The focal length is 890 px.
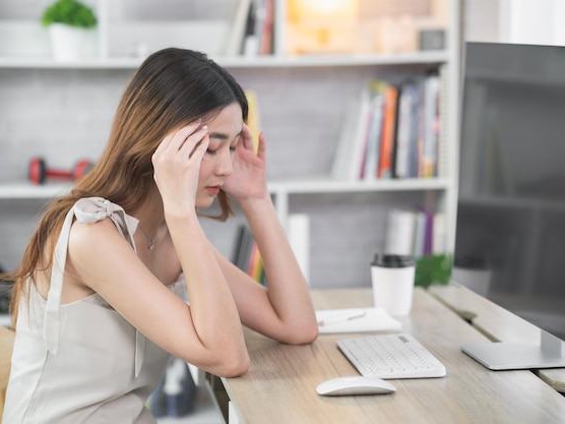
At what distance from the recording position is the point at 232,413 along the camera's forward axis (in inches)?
55.5

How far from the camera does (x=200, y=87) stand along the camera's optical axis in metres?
1.63

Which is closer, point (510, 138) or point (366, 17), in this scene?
point (510, 138)

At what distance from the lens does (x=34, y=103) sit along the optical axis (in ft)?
10.8

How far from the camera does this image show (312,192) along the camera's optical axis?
3437mm

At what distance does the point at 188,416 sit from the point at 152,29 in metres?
1.41

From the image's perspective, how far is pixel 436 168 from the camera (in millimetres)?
3146

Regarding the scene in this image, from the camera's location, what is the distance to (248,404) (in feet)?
4.45

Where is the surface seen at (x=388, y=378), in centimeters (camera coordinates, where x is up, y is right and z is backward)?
(-27, 17, -147)

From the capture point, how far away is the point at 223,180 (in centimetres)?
170

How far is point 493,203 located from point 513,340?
29 centimetres

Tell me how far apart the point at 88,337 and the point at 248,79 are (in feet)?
6.32

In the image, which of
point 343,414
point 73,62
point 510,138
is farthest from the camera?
point 73,62

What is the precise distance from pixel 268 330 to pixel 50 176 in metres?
1.68

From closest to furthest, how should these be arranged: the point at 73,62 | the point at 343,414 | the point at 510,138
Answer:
the point at 343,414 < the point at 510,138 < the point at 73,62

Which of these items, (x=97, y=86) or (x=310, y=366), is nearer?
(x=310, y=366)

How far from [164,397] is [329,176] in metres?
1.02

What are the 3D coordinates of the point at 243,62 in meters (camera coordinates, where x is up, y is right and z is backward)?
(0.51, -0.13, -3.04)

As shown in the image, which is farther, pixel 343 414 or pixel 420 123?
pixel 420 123

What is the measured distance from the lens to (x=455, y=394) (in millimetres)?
1389

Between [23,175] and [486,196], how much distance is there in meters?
2.11

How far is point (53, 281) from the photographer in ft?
5.11

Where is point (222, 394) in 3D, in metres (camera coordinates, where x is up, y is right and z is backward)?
(-0.37, -0.12, -1.82)
